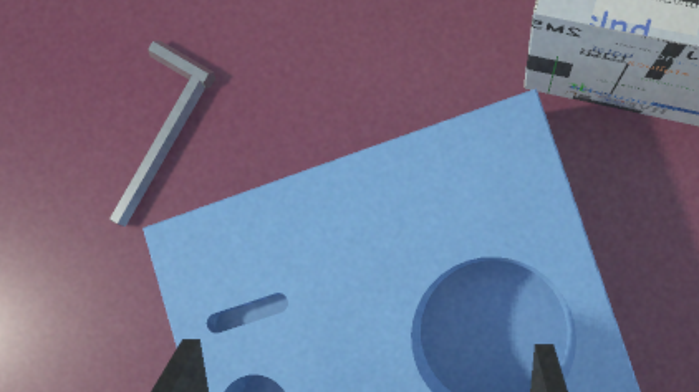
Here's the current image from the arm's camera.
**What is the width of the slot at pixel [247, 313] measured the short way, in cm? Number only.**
0.5

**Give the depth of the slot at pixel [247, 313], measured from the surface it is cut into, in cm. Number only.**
0.6

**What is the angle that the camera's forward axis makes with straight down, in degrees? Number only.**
15

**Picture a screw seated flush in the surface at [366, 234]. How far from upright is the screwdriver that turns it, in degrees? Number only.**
0

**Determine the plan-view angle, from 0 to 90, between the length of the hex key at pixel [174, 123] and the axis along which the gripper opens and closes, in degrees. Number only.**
59

